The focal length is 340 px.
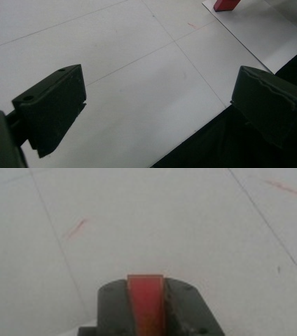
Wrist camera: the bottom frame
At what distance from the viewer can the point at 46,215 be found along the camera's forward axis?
0.522ft

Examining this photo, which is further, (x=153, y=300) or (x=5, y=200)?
(x=5, y=200)

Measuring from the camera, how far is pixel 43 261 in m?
0.147

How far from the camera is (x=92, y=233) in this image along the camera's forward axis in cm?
15.6

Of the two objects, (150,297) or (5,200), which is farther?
(5,200)

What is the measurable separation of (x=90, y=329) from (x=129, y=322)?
0.037 feet

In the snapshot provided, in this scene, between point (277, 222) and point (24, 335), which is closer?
point (24, 335)

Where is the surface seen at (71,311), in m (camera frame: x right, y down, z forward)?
(-0.032, 0.025, 0.136)

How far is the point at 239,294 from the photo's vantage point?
0.477 ft

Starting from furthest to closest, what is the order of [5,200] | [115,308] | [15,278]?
[5,200] → [15,278] → [115,308]

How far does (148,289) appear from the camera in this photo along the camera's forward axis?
11.0 cm

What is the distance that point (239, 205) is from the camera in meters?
0.169

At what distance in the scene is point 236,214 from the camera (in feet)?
0.545

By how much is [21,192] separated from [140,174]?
5.9 centimetres

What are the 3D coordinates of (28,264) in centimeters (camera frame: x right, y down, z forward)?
(-5.3, 0.5, 14.6)

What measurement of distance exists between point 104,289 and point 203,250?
0.062 meters

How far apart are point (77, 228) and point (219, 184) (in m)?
0.072

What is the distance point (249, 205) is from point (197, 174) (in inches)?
1.15

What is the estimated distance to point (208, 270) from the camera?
0.493 ft

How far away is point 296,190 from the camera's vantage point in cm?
17.6

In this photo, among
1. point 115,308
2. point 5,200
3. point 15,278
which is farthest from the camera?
point 5,200

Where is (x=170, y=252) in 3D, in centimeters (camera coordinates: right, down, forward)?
(0.9, 0.0, 15.4)

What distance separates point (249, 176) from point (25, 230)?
111 millimetres
